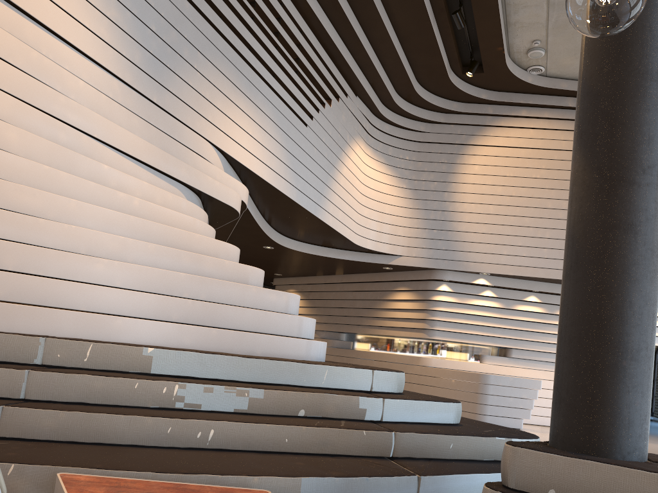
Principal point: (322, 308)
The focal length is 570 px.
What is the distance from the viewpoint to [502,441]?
390 centimetres

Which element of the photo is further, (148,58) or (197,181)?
(197,181)

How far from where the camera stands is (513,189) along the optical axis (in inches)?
403

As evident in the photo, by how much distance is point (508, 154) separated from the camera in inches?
405

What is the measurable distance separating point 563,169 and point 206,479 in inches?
374

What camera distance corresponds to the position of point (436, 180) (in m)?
10.4

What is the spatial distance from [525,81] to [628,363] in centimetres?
880

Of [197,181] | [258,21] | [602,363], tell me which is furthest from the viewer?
[258,21]

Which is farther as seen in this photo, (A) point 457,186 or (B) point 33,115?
(A) point 457,186

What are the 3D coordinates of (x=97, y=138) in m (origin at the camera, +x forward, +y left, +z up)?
(4.10, 1.62, 1.23)

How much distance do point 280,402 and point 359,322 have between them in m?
8.73

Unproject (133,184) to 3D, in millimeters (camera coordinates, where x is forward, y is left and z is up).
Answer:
(4315, 1440, 939)

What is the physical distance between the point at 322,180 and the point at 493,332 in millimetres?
4879

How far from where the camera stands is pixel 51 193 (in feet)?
11.6

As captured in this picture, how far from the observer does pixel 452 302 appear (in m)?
10.7

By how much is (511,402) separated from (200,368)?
7713 millimetres

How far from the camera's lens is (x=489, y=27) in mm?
8262

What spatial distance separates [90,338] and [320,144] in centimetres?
538

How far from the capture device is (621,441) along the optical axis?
2.22m

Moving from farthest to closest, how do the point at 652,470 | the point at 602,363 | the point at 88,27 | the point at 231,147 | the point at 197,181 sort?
the point at 231,147, the point at 197,181, the point at 88,27, the point at 602,363, the point at 652,470

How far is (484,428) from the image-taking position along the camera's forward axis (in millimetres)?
4322

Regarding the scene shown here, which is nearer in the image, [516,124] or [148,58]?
[148,58]

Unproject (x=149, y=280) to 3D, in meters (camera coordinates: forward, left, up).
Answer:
(3.83, 1.17, 0.19)
